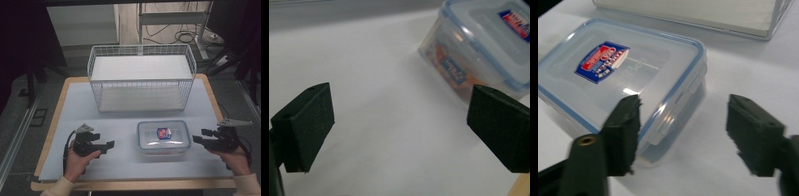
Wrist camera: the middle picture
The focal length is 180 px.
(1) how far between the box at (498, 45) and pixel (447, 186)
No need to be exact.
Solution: 149 mm
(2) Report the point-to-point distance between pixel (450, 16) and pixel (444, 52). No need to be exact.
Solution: 40 mm
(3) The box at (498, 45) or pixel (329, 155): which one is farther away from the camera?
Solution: The box at (498, 45)
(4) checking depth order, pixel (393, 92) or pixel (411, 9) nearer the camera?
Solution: Pixel (393, 92)
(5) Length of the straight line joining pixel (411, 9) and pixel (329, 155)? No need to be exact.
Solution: 257 mm
